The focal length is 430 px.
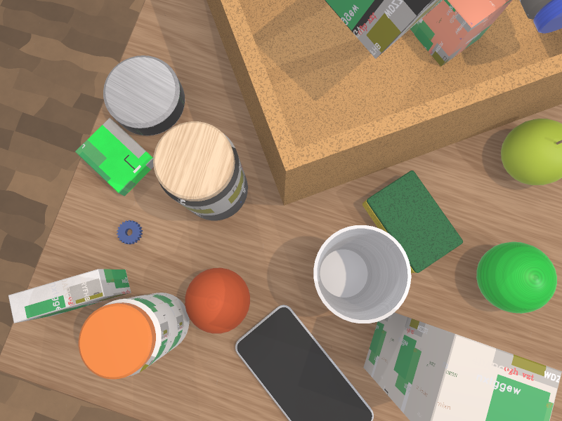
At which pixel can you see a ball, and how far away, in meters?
[217, 300], 0.414 meters

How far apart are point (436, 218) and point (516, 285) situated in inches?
3.91

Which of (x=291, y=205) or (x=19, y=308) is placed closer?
(x=19, y=308)

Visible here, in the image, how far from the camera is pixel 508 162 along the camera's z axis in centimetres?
46.6

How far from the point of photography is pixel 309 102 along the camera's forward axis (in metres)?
0.509

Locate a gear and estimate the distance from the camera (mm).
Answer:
[124,231], 482 mm

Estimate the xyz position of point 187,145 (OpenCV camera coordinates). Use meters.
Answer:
(-0.079, -0.055, 0.366)

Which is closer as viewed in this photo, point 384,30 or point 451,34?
point 384,30

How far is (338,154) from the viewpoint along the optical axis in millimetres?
337

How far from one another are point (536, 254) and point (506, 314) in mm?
91

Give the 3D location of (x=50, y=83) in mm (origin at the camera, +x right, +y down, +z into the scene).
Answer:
(-657, -361, 1231)

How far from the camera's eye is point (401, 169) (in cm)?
50.1

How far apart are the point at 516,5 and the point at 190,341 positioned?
0.554m

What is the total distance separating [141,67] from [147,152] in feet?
0.310

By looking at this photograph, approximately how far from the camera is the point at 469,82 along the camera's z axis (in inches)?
20.19

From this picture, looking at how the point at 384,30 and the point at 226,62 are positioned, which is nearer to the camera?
the point at 384,30

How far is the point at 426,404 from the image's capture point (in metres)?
0.284

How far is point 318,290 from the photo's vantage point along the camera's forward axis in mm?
370

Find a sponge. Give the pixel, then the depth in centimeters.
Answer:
(413, 221), 46.1 centimeters

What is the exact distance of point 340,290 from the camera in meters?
0.477
